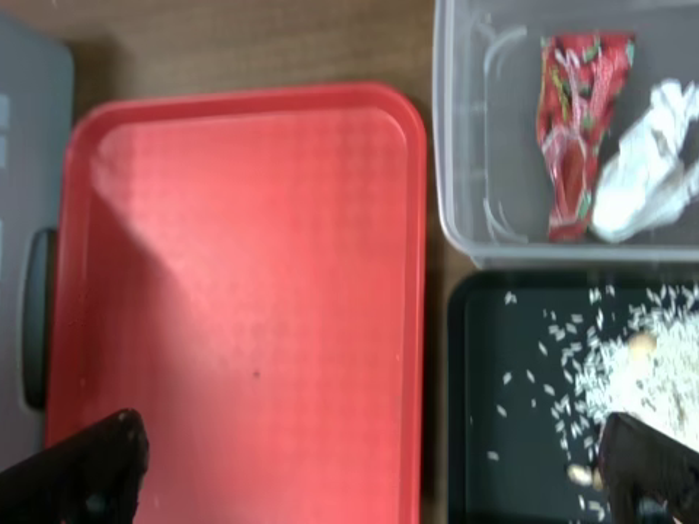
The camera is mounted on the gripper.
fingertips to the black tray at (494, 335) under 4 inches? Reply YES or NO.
NO.
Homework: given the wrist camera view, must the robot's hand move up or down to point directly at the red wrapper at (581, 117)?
Up.
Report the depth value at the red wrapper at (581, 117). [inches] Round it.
Roughly 12 inches.
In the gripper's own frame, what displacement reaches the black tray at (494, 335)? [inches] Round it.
Right by 3 inches, down by 4 inches, forward by 8 inches.
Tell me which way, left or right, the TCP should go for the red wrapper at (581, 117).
Right.
